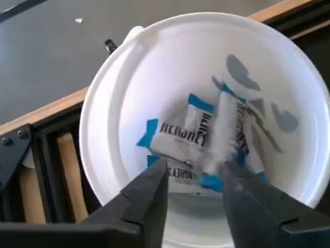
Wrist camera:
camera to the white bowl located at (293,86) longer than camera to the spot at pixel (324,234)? yep
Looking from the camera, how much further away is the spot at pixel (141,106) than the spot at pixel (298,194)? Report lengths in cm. 7.6 cm
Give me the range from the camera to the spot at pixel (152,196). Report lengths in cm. 7.1 cm
